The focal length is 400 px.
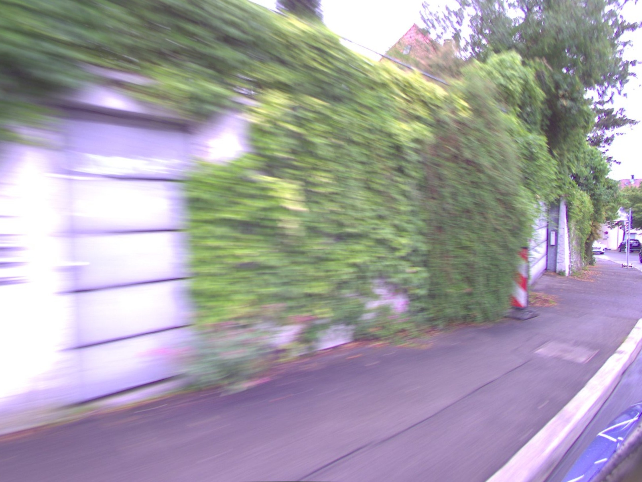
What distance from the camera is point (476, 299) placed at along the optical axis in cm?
632

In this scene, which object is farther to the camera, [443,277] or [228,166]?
[443,277]

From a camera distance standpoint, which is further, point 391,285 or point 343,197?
point 391,285

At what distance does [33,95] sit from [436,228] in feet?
16.4

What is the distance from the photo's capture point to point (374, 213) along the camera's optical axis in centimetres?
514

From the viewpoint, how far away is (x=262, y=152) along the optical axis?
397 centimetres

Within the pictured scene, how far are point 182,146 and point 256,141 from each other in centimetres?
73

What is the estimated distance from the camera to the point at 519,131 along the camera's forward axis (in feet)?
28.4

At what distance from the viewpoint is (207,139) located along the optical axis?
11.8 feet

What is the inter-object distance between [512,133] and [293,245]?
636cm

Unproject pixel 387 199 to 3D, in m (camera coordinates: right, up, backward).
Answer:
(0.84, 0.51, -5.20)

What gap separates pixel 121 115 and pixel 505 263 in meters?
5.72

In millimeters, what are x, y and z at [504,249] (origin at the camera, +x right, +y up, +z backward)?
(2857, -121, -6460)

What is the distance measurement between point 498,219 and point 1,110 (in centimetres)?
612

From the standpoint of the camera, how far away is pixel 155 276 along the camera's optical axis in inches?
131

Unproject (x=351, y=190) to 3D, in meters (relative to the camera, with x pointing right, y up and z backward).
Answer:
(0.35, 0.57, -4.65)

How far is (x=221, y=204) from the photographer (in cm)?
362

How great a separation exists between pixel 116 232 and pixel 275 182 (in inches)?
58.4

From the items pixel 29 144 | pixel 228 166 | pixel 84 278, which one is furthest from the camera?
pixel 228 166

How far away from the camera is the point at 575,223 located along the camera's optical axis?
15.1 m

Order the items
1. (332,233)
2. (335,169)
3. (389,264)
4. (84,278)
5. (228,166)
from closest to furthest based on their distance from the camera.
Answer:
(84,278) < (228,166) < (335,169) < (332,233) < (389,264)

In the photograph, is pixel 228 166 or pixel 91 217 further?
pixel 228 166

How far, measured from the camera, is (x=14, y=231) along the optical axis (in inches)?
99.6
